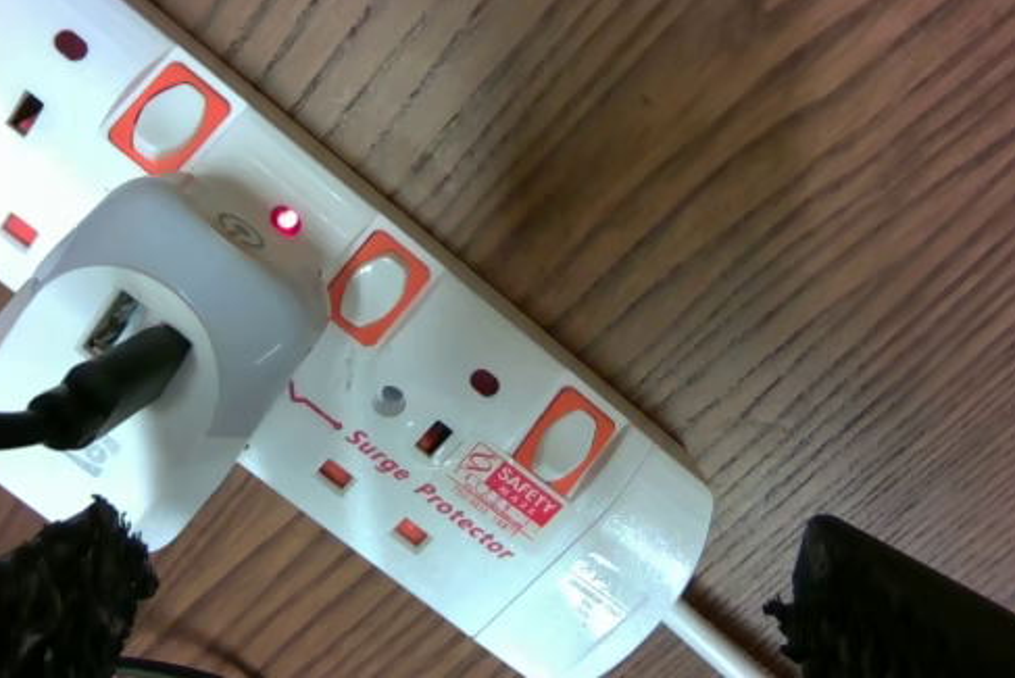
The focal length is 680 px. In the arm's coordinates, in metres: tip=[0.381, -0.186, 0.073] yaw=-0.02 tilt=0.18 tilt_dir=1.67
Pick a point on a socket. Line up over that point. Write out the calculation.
Socket: at (499, 447)
Where the gripper would land: (477, 398)
Gap right in the image ≈ 0.004 m
Gap up in the image ≈ -0.011 m
Image right, in the arm's axes = (cos(yaw), sin(yaw)) = (cos(-0.02), sin(-0.02)) = (1.000, -0.020)
Image up, in the arm's axes = (-sin(yaw), cos(yaw)) = (0.020, 1.000)
Move = gap right × image right + gap up × image up = 0.004 × (1.000, -0.020) + (-0.011) × (0.020, 1.000) = (0.004, -0.011) m
New position = tip + move = (0.381, -0.186) + (0.004, -0.011) = (0.385, -0.197) m
Length of the move = √(0.004² + (-0.011)²) = 0.012 m
Already lined up (within 0.02 m)? 0.012 < 0.02, so yes
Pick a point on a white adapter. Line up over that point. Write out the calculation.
White adapter: at (240, 286)
Where the gripper would land: (477, 398)
Gap right in the image ≈ -0.039 m
Gap up in the image ≈ 0.031 m
Image right, in the arm's axes = (cos(yaw), sin(yaw)) = (cos(-0.02), sin(-0.02)) = (1.000, -0.020)
Image up, in the arm's axes = (-sin(yaw), cos(yaw)) = (0.020, 1.000)
Move = gap right × image right + gap up × image up = -0.039 × (1.000, -0.020) + 0.031 × (0.020, 1.000) = (-0.038, 0.032) m
New position = tip + move = (0.381, -0.186) + (-0.038, 0.032) = (0.343, -0.154) m
Length of the move = √((-0.038)² + 0.032²) = 0.050 m
Already lined up (within 0.02 m)? 0.050 ≥ 0.02, so no
